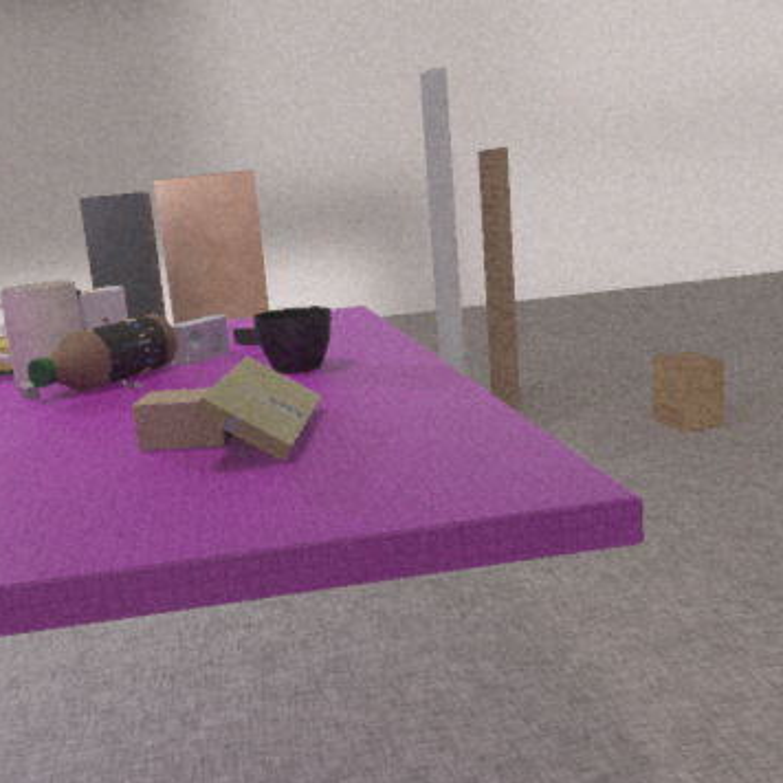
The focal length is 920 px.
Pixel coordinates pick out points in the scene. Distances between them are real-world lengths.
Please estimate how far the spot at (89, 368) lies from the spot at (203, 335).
17.6 centimetres
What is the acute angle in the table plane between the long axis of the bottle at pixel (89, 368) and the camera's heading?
30 degrees
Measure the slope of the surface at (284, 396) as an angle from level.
33 degrees
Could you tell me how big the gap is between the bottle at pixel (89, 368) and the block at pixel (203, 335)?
1.2 centimetres
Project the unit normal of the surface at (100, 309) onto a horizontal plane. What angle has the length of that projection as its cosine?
0 degrees
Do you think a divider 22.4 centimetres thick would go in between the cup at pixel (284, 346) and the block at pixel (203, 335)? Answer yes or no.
no
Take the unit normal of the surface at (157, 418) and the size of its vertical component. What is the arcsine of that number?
0 degrees
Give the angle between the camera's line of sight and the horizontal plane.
13 degrees
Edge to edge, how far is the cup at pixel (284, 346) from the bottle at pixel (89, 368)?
11.8 centimetres
